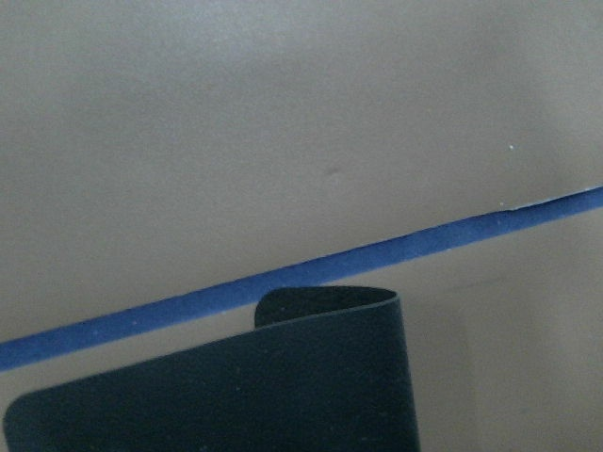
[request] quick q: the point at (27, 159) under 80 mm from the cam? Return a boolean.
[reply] false
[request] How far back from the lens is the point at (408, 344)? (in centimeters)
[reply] 17.1
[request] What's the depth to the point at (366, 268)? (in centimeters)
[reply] 17.0
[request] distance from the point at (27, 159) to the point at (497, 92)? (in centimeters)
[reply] 18.2
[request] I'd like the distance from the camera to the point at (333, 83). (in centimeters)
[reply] 17.0
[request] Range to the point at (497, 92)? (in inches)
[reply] 6.9
